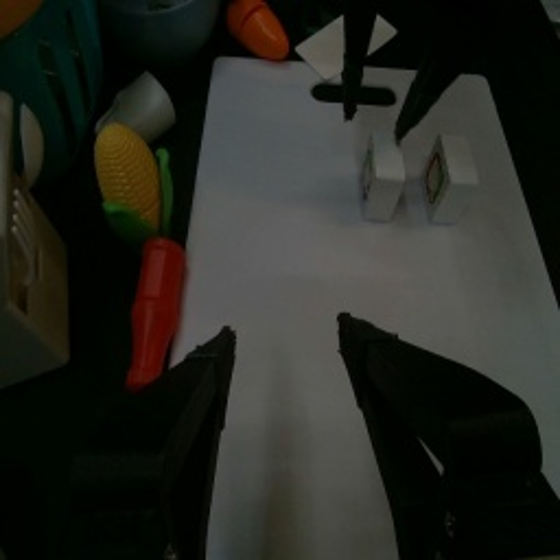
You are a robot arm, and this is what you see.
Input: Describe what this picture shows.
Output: A dim view of a white board holding two small white blocks, with black gripper fingers reaching in and toy vegetables and other items along the left side.
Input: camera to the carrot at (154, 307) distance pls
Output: 8.2 inches
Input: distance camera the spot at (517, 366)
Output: 8.9 inches
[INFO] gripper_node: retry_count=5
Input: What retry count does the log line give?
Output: 5 retries
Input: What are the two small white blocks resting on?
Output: They are resting on the white board.
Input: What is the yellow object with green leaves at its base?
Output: It is a toy ear of corn.
